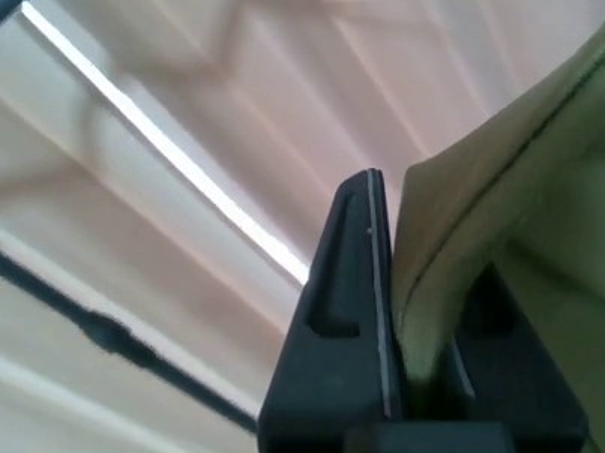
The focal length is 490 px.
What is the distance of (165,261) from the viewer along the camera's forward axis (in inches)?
30.02

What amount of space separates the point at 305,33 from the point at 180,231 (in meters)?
0.334

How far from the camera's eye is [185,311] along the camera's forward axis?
2.613 feet

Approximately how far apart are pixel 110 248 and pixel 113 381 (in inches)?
9.78

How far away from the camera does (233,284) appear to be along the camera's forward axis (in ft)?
2.698

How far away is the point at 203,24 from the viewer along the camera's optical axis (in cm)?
57.6

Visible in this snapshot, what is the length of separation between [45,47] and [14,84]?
0.075 m

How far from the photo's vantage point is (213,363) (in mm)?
847

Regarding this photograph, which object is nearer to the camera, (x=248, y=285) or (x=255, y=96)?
(x=255, y=96)

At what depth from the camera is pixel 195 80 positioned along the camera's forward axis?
0.607m

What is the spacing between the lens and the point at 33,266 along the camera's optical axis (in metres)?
0.661

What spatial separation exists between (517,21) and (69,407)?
91.5 cm

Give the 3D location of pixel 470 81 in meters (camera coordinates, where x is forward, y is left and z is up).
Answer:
(0.705, -0.251, 0.218)

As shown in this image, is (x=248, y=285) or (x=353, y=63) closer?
(x=353, y=63)

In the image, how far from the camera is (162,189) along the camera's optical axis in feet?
2.206

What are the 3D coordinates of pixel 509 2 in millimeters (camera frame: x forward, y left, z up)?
(639, -286, 311)

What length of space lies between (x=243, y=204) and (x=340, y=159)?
0.503 feet

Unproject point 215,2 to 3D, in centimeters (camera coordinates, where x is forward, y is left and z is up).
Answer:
(56.0, 9.8, 25.5)

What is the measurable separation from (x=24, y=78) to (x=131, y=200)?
200 mm

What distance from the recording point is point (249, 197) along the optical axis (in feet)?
2.190

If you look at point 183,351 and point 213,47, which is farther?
point 183,351
